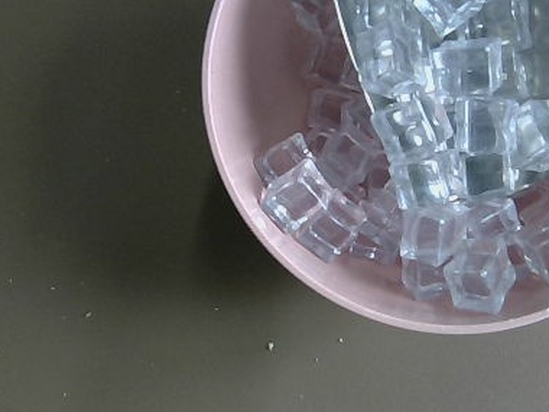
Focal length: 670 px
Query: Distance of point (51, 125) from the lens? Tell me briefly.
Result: Estimated at 37.0 cm.
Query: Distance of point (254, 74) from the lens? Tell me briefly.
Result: Estimated at 30.8 cm.
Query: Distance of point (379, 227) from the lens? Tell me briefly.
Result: Estimated at 29.6 cm.
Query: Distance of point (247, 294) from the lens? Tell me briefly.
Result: Estimated at 35.6 cm.
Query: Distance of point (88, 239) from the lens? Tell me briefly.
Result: Estimated at 36.4 cm.
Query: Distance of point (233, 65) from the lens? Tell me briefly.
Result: Estimated at 28.7 cm.
